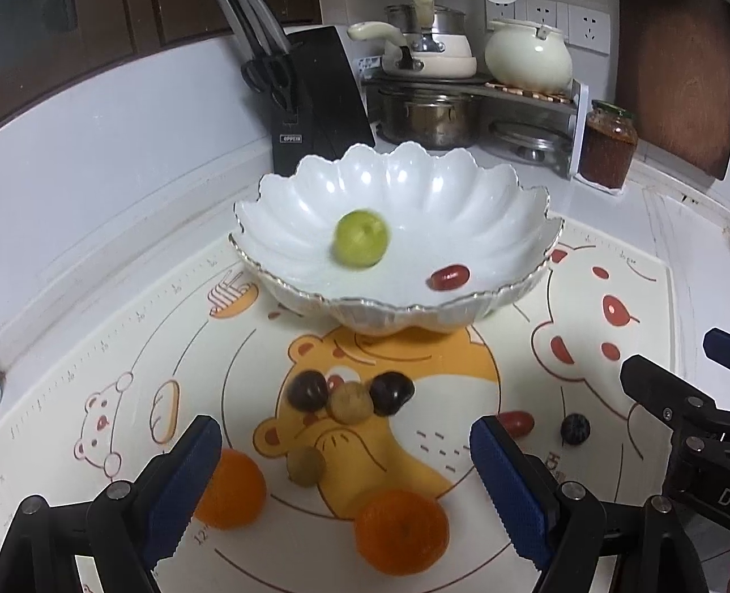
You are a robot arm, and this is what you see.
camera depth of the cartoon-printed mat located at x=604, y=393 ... 21 cm
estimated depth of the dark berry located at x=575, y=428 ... 18 cm
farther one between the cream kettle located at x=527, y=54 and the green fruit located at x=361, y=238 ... the cream kettle
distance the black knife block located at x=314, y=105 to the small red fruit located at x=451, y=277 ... 31 cm
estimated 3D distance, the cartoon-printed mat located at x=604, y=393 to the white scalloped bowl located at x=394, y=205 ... 29 cm
